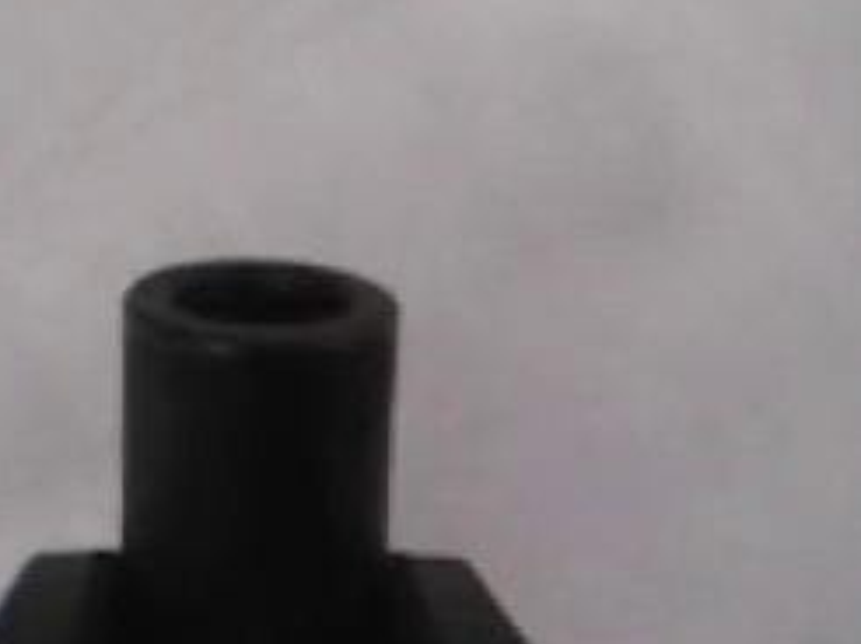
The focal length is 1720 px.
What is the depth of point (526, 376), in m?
0.196
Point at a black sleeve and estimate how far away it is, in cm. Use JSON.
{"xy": [260, 397], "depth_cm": 10.8}
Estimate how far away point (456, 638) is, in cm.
10.2
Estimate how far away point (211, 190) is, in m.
0.189
